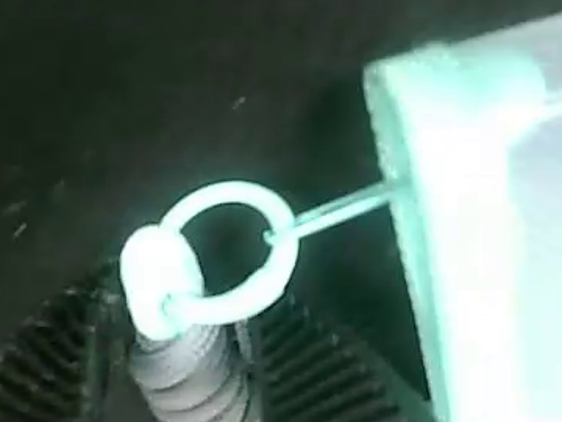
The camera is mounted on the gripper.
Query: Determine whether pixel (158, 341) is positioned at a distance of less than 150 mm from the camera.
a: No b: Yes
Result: b
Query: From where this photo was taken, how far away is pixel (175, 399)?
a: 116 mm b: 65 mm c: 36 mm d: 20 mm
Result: a
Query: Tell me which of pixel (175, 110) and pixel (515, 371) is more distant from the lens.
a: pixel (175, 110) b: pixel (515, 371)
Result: b
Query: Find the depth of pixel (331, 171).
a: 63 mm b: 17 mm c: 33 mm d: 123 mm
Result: d
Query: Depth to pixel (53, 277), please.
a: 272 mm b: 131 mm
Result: b
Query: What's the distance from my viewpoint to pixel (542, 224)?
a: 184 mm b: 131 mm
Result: b
